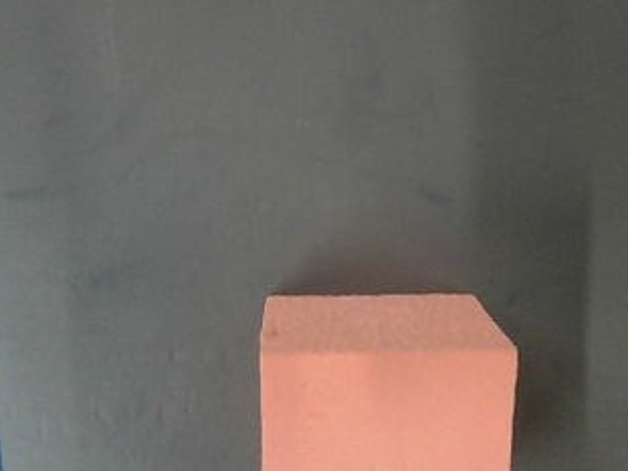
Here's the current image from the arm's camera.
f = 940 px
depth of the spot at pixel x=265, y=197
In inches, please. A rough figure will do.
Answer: 10 in.
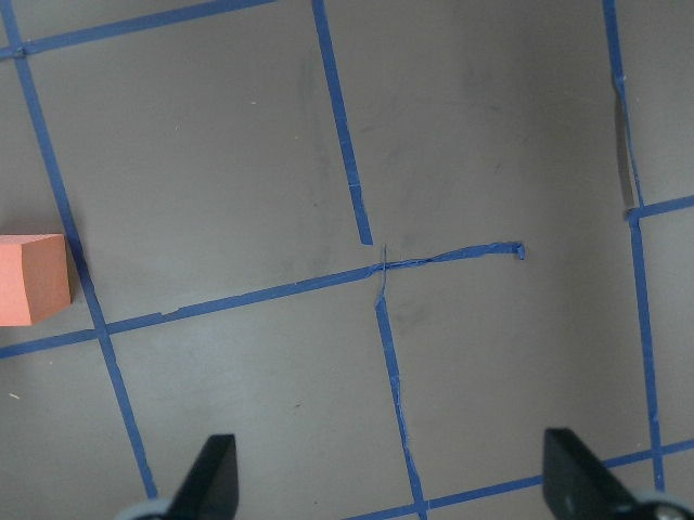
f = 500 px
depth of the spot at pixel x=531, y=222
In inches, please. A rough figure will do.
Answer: 17 in.
